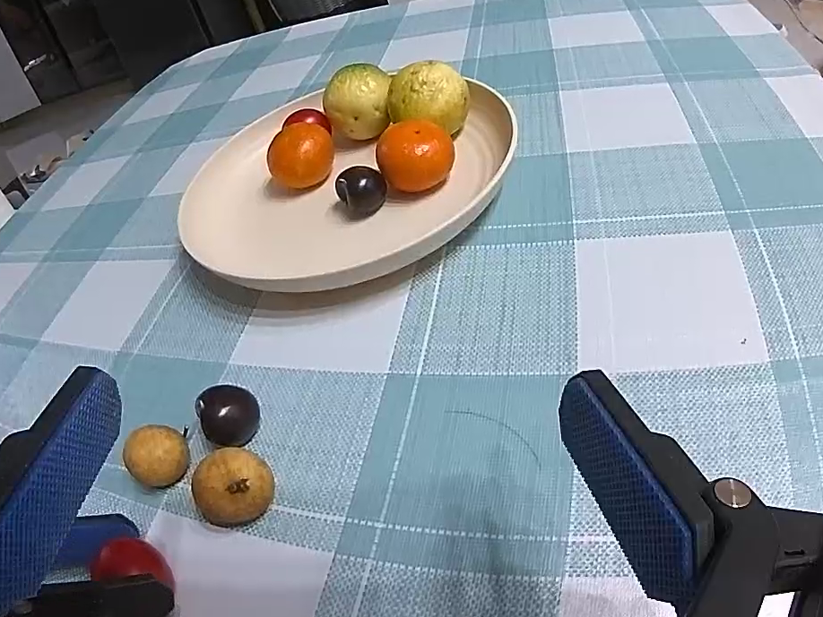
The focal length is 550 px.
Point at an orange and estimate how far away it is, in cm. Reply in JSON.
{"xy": [416, 150], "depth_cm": 27.4}
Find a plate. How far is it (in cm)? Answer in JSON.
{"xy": [262, 235], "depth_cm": 30.9}
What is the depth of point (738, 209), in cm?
20.9
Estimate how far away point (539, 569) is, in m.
0.133
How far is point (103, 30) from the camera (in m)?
2.269
